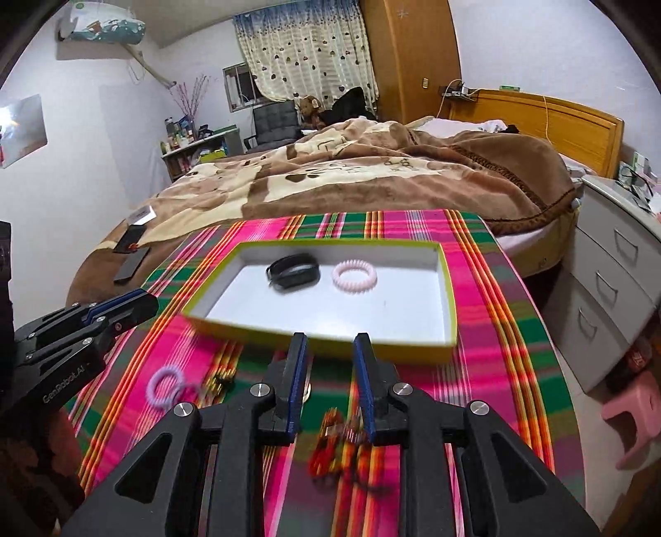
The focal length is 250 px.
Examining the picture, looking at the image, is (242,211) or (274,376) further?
(242,211)

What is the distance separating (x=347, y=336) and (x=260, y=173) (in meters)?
0.908

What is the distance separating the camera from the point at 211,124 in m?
2.156

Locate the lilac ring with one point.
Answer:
(165, 386)

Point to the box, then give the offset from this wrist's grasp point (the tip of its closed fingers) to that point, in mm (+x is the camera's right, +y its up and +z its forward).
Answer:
(450,314), offset (108, 3, 79)

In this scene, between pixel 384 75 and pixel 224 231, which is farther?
pixel 384 75

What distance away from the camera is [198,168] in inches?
52.81

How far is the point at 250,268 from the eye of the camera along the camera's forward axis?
360 mm

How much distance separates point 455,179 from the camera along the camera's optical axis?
0.698 metres

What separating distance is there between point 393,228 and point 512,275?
0.200 m

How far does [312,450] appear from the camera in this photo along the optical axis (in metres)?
0.158

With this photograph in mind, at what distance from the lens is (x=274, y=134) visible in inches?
85.72

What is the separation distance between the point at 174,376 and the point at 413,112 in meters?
2.110

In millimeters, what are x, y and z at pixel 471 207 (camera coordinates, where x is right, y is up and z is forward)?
(351, 170, 539)

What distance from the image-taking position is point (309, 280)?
0.310m

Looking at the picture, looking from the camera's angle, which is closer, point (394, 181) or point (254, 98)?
point (394, 181)

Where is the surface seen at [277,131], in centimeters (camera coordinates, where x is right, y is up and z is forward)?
(-50.5, 144.2, 218.5)

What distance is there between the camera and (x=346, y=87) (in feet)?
6.808

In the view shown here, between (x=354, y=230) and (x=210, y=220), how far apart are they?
504 mm
